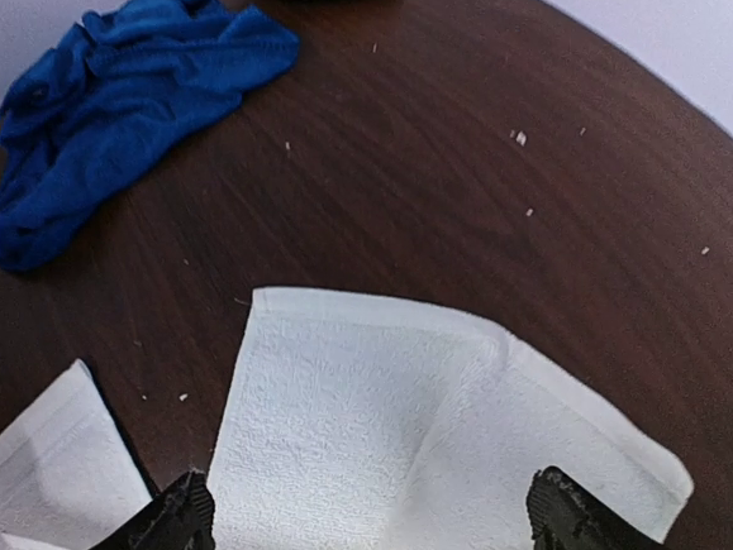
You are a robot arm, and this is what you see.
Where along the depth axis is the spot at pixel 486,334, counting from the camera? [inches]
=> 7.6 inches.
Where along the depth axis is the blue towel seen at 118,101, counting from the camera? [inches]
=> 9.5 inches.
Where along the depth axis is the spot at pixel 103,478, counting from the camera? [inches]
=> 6.5 inches.
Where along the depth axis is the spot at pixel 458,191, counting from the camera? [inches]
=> 8.9 inches.
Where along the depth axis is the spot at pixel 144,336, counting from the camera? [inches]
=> 7.7 inches.
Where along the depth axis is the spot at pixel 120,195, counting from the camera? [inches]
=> 9.2 inches.
